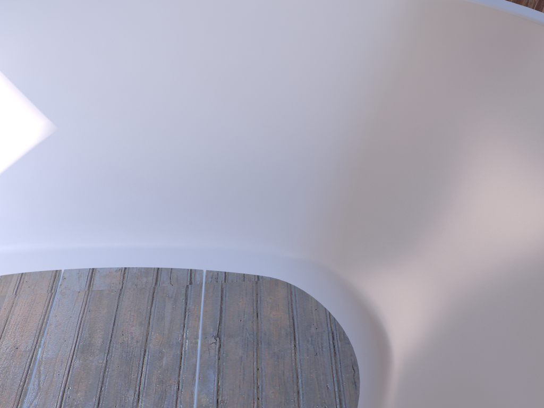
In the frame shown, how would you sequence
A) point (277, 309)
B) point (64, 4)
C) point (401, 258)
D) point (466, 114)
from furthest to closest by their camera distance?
point (277, 309)
point (401, 258)
point (64, 4)
point (466, 114)

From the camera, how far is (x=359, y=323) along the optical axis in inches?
43.9

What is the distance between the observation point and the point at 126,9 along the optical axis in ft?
3.03

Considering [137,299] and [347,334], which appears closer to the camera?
[347,334]

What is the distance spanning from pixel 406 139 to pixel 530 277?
13.5 inches

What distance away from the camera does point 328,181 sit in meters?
1.10

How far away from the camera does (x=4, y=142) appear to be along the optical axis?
1128mm

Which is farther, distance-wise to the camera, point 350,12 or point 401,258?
point 401,258

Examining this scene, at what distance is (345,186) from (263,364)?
1.48 feet

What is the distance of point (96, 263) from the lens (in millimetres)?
1284

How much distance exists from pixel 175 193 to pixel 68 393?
0.53 meters

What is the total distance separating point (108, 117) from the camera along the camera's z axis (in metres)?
1.08

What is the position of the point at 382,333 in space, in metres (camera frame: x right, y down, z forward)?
(0.25, 0.30, 1.08)

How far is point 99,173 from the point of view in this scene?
1180mm

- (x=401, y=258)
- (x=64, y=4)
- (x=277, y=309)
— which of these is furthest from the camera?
(x=277, y=309)

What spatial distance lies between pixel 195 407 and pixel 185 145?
1.94 ft

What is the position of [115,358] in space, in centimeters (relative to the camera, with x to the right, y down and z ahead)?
(-37, 37, 112)

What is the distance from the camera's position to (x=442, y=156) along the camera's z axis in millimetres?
921

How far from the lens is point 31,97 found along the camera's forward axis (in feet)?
3.46

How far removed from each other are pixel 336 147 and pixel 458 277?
370 mm

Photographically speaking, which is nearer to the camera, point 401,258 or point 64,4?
point 64,4

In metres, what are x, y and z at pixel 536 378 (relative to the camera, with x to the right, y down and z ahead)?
(0.40, 0.27, 0.72)

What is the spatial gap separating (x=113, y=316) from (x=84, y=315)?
3.0 inches
